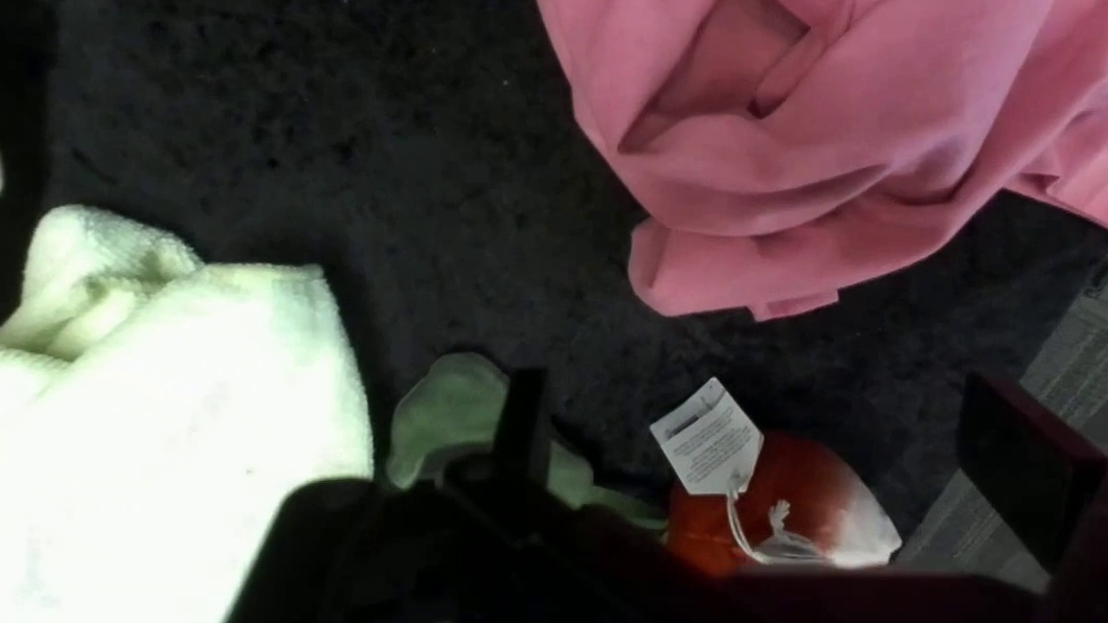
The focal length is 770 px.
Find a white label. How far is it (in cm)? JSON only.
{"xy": [709, 438], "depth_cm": 27.8}
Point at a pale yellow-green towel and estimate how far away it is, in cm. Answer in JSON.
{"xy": [172, 422], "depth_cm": 23.5}
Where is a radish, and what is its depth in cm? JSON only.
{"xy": [819, 477], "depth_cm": 26.4}
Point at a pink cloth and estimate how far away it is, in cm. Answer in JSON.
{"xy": [861, 140], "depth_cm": 19.1}
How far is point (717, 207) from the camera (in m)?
0.217
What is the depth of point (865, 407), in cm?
31.2
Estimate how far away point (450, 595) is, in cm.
11.5
